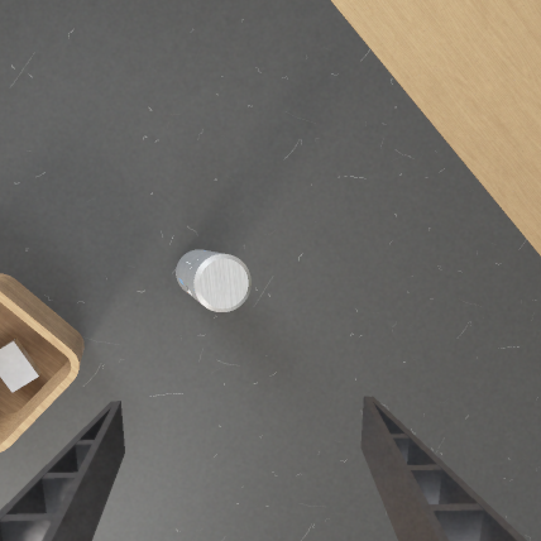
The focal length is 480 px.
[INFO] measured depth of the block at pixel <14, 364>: 19 inches
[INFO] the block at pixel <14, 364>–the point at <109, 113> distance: 11 inches
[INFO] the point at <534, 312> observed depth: 28 inches
